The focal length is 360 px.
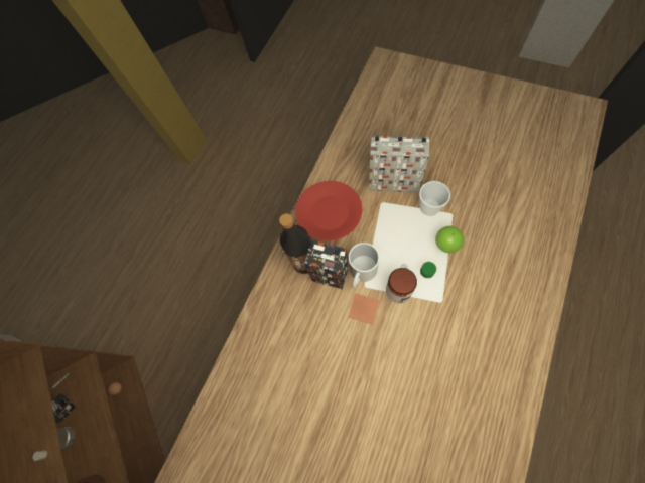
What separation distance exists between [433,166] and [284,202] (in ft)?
3.454

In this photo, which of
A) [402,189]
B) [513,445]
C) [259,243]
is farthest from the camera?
[259,243]

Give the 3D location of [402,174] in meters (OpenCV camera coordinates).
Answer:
(0.235, -0.196, 1.066)

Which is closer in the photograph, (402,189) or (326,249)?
(326,249)

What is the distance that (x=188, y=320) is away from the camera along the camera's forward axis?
6.116 ft

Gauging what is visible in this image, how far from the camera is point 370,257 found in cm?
107.9

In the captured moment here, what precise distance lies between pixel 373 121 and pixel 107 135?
1944 mm

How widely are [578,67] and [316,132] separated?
164.1 centimetres

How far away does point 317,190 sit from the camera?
1174 mm

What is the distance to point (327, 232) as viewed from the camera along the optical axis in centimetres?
112.3

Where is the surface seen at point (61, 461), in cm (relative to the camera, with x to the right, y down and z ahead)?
(-81.1, 68.5, 113.3)

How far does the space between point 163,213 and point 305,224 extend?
131.4cm

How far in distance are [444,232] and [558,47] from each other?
1.893 m

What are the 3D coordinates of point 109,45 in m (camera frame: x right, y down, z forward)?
(-0.865, -0.795, 1.478)

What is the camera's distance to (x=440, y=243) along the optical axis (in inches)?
40.39

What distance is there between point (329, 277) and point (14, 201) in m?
2.324

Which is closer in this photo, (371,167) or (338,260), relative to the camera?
(338,260)

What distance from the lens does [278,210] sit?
204.9 centimetres

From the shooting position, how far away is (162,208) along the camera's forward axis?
2.126m

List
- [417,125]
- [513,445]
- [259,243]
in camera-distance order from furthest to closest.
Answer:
[259,243], [417,125], [513,445]

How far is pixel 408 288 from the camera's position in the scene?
0.931 metres

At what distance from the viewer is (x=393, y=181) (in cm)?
110.8
